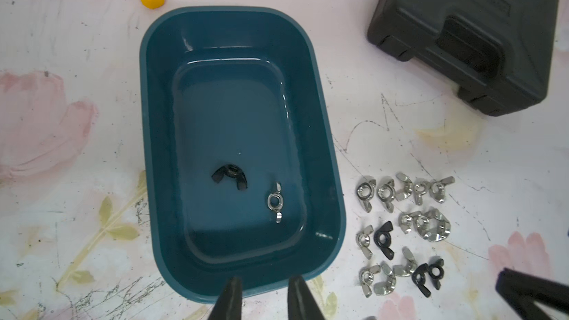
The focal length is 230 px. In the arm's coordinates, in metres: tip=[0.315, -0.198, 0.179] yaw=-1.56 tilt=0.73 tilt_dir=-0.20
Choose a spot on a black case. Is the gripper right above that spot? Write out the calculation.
Black case: pixel (465, 14)
Spot straight below the gripper: (237, 247)
Error right in the image ≈ 0.270 m
Error up in the image ≈ 0.259 m
Image right, in the arm's axes = (cos(yaw), sin(yaw)) = (cos(-1.56), sin(-1.56)) = (0.011, -1.000)
Image up, in the arm's axes = (-sin(yaw), cos(yaw)) = (1.000, 0.011)
Move = error right * image right + error up * image up = 0.270 * (0.011, -1.000) + 0.259 * (1.000, 0.011) = (0.262, -0.267) m
Target = tip + move = (0.315, -0.198) + (0.262, -0.267) = (0.577, -0.465) m
Length of the move = sqrt(0.262^2 + (-0.267)^2) = 0.374 m
Lined up (within 0.02 m)? 0.374 >= 0.02, so no
